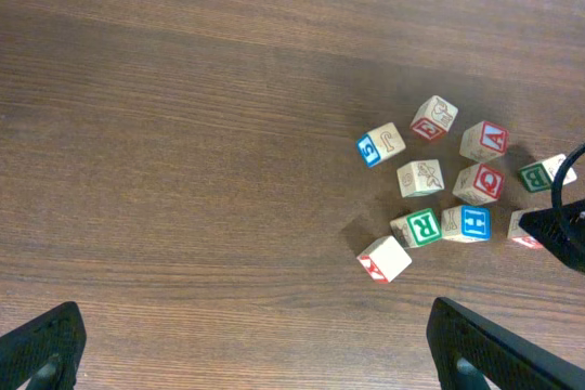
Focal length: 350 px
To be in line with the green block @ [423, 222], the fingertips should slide 6.1 in right.
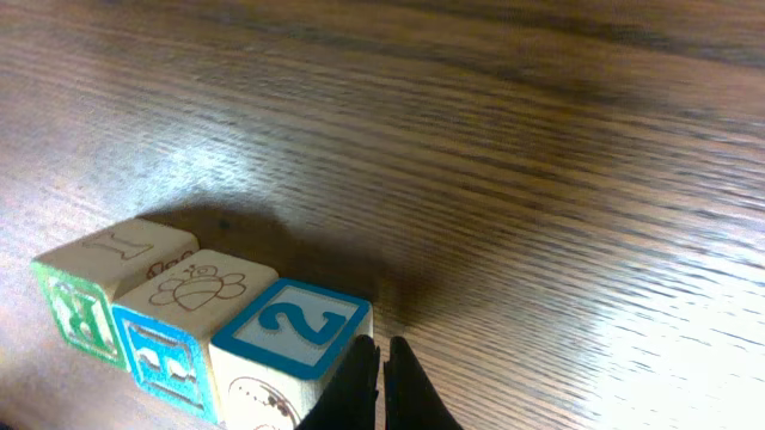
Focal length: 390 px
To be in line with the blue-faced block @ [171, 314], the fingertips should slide 1.9 in left.
